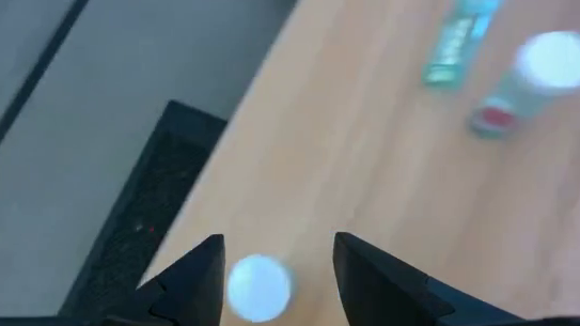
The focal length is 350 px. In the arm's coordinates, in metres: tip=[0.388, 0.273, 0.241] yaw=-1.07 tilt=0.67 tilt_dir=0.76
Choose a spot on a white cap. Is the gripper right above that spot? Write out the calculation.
White cap: at (259, 281)
Going straight down, the gripper lands at: (298, 270)
Gap right in the image ~ -0.013 m
Gap up in the image ~ -0.009 m
Image right, in the arm's axes = (cos(yaw), sin(yaw)) = (cos(-1.07), sin(-1.07)) = (0.480, -0.877)
Image up, in the arm's axes = (-sin(yaw), cos(yaw)) = (0.877, 0.480)
Move = gap right * image right + gap up * image up = -0.013 * (0.480, -0.877) + (-0.009) * (0.877, 0.480) = (-0.014, 0.007) m
Target = tip + move = (0.388, 0.273) + (-0.014, 0.007) = (0.374, 0.280) m
Length of the move = sqrt((-0.014)**2 + 0.007**2) = 0.016 m
Lined up (within 0.02 m)? 0.016 < 0.02, so yes
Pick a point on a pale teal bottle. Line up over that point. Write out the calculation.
Pale teal bottle: at (474, 24)
Going straight down, the gripper lands at: (298, 270)
Gap right in the image ~ 0.113 m
Gap up in the image ~ 0.141 m
Image right, in the arm's axes = (cos(yaw), sin(yaw)) = (cos(-1.07), sin(-1.07)) = (0.480, -0.877)
Image up, in the arm's axes = (-sin(yaw), cos(yaw)) = (0.877, 0.480)
Move = gap right * image right + gap up * image up = 0.113 * (0.480, -0.877) + 0.141 * (0.877, 0.480) = (0.178, -0.031) m
Target = tip + move = (0.388, 0.273) + (0.178, -0.031) = (0.566, 0.242) m
Length of the move = sqrt(0.178**2 + (-0.031)**2) = 0.181 m
Lined up already (within 0.02 m)? 0.181 >= 0.02, so no
